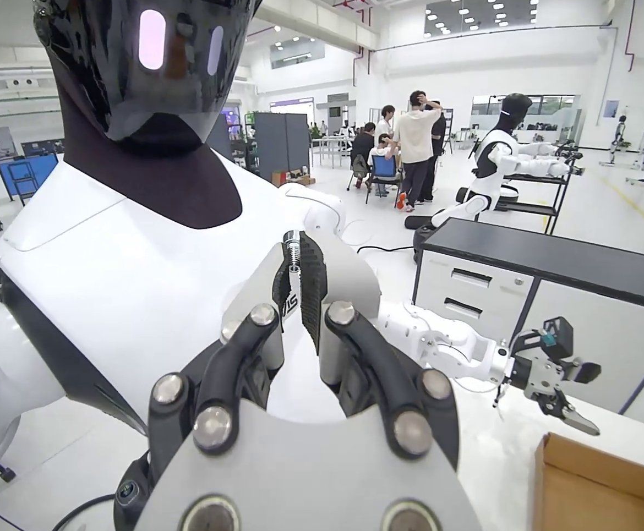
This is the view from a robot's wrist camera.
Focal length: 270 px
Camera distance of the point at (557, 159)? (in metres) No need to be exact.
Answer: ~1.39 m
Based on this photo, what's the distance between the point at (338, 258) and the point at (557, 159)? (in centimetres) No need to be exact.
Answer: ~192 cm
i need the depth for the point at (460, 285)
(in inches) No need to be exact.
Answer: ~35 in
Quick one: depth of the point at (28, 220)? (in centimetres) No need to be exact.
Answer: ~19 cm
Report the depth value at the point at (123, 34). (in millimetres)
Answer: ~157 mm
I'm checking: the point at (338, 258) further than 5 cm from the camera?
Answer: Yes
